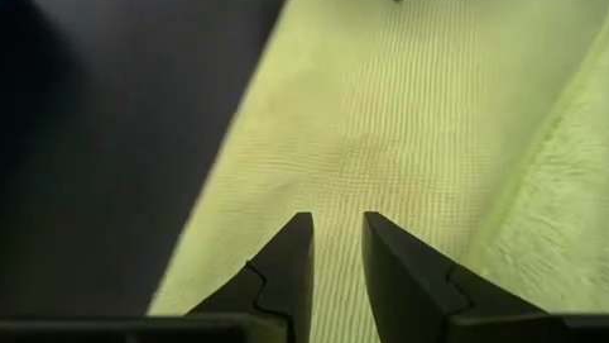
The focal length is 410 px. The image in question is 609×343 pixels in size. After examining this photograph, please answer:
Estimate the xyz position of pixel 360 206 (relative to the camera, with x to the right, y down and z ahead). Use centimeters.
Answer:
(2.0, 1.3, 14.7)

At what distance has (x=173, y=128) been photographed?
175 mm

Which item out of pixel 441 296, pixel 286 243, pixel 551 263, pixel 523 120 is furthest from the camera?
pixel 523 120

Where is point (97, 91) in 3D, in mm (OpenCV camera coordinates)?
(-98, -38, 192)

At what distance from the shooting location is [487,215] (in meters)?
0.142

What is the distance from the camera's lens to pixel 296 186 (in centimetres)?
15.5

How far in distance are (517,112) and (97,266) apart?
170mm

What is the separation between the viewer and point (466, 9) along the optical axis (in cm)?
19.2

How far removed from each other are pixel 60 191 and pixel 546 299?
0.588 feet

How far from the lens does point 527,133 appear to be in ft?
0.516

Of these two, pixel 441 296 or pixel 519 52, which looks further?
pixel 519 52

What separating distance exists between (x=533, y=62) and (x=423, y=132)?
61 mm

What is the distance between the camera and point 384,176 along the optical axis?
0.154m

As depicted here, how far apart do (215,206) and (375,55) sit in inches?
3.84

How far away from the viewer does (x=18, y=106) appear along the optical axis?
192 mm

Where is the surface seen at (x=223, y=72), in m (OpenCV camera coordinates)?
(-0.038, -0.046, 0.189)

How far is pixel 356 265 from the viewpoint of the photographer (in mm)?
135

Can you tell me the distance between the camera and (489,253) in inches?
5.26

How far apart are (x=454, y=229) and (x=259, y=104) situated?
93 millimetres

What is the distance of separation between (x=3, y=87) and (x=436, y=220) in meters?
0.214

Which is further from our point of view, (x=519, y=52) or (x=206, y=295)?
(x=519, y=52)

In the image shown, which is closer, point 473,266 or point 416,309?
point 416,309

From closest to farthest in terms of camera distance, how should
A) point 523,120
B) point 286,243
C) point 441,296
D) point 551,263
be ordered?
1. point 441,296
2. point 286,243
3. point 551,263
4. point 523,120
